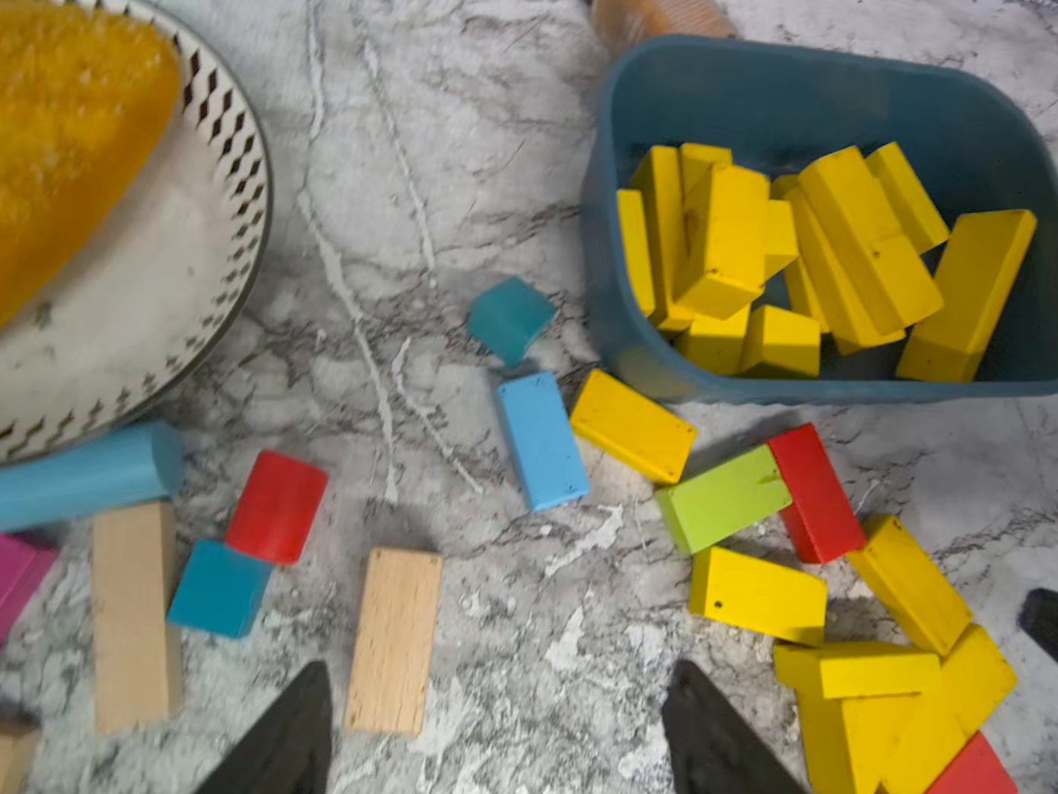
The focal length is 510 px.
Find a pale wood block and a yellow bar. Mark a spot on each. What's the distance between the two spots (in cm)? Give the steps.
Pale wood block: pixel (401, 591), depth ≈ 19.4 cm
Yellow bar: pixel (900, 295), depth ≈ 24.4 cm
Offset across the image ≈ 25.5 cm
Depth offset = 24.4 − 19.4 = 5.0 cm
Straight-line distance = √(offset across the image² + depth offset²) = √(25.5² + 5.0²) = 26.0 cm
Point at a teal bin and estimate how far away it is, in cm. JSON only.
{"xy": [783, 104], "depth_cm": 27.2}
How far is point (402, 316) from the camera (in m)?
0.249
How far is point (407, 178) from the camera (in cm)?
26.7
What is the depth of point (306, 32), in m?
0.277
